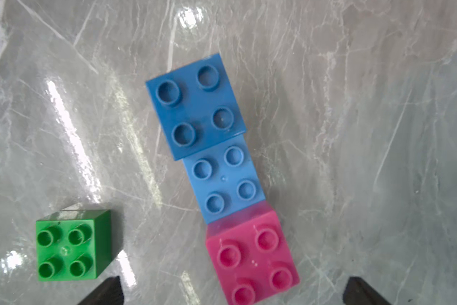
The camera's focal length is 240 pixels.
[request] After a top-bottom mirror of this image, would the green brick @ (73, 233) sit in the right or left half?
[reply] left
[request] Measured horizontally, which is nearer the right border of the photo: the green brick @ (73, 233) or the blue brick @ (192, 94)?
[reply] the blue brick
